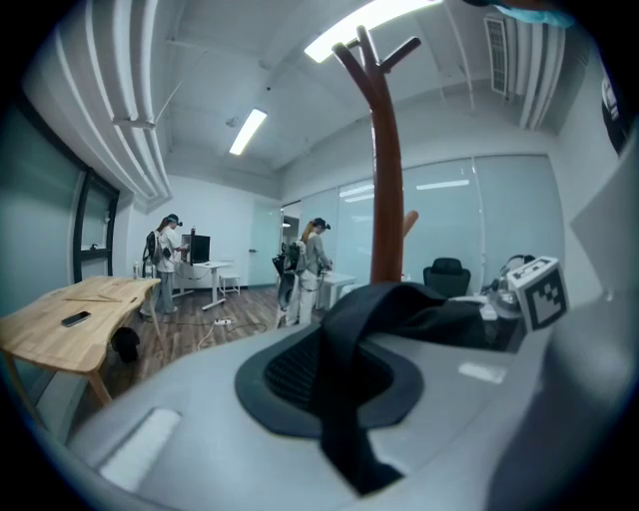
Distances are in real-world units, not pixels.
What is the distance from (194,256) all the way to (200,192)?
177.3cm

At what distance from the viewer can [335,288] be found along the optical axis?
2.021 metres

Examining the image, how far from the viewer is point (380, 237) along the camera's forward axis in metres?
0.140

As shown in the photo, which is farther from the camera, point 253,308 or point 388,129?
point 253,308

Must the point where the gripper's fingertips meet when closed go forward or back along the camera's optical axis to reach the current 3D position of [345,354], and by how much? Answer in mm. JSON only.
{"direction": "back", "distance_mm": 25}

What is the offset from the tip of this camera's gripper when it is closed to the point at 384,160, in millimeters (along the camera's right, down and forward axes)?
(60, -150, 27)

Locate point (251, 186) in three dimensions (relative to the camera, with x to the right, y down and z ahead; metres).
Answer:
(-1.905, -1.811, 3.770)

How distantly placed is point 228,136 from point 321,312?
163.23 inches

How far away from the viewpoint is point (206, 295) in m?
2.795

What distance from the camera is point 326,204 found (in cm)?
314.6

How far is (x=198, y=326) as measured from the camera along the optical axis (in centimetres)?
164.9

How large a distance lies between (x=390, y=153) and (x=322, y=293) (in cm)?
274.7

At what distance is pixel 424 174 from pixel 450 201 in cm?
56.6

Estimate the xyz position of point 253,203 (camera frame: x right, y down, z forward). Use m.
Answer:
(-1.832, -1.327, 3.829)

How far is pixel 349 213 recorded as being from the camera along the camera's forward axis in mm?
2713

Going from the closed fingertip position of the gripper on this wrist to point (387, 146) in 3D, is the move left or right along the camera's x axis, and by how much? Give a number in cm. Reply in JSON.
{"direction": "right", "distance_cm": 6.5}

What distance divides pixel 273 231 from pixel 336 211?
2.184 m

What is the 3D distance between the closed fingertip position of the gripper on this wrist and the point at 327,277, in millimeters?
2124

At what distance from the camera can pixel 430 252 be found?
1.747 m

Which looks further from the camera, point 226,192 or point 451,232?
point 226,192

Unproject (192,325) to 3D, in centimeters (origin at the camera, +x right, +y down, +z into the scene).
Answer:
(-181.3, 106.2, 162.7)

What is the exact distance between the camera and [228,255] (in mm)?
3399

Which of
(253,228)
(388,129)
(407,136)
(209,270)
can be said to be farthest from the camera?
(253,228)

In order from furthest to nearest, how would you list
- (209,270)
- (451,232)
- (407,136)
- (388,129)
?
(209,270), (407,136), (451,232), (388,129)

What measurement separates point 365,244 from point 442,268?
4.027ft

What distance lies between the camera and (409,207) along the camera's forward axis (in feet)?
6.481

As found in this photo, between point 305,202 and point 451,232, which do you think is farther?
point 305,202
